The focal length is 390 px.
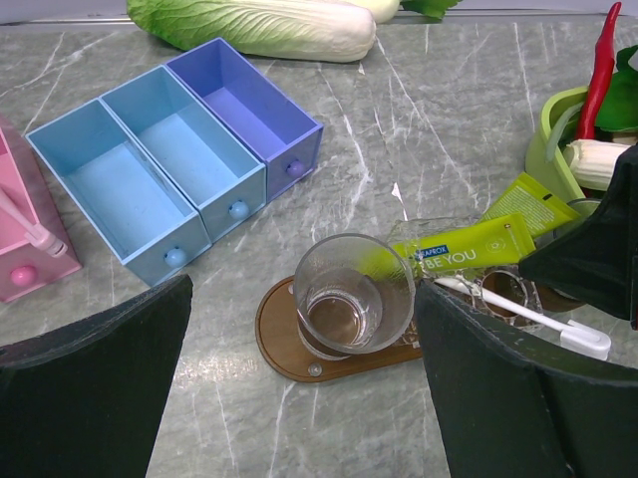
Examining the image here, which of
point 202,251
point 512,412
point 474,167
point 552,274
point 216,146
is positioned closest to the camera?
point 512,412

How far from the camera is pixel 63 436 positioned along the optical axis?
0.076 metres

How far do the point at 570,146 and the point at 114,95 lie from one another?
47.0 centimetres

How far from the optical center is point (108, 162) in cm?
42.7

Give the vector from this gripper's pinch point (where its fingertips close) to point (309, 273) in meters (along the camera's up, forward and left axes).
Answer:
(-0.005, 0.135, 0.000)

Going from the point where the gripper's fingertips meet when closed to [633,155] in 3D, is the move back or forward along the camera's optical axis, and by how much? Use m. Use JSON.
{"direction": "forward", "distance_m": 0.049}

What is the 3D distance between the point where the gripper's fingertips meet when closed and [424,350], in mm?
49

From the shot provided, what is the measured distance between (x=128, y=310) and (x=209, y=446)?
0.911 feet

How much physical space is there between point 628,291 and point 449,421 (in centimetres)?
18.9

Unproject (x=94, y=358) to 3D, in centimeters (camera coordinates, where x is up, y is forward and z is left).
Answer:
(-2.6, 8.6, 5.0)

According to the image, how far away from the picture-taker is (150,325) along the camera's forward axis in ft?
0.373

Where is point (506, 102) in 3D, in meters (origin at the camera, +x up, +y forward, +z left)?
(0.195, 0.540, -0.264)

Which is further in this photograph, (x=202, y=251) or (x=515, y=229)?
(x=202, y=251)

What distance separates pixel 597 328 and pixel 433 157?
0.860 ft

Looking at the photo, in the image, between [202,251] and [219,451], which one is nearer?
[219,451]

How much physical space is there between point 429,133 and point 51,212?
1.425ft

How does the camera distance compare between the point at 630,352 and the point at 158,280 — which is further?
the point at 630,352

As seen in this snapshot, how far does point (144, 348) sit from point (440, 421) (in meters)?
0.090

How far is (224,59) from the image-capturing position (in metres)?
0.448

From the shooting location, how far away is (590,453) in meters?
0.057

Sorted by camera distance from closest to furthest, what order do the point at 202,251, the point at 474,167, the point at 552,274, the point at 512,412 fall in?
the point at 512,412 < the point at 552,274 < the point at 202,251 < the point at 474,167

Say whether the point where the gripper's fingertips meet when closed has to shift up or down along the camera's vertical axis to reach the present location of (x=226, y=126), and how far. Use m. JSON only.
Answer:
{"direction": "up", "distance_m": 0.131}

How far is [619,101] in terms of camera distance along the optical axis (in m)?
0.439

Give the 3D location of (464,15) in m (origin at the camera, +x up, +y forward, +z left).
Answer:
(0.364, 0.622, -0.236)

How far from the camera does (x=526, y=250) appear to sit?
10.98 inches

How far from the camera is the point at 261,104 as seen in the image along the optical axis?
1.481ft

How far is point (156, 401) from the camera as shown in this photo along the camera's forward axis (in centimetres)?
11.9
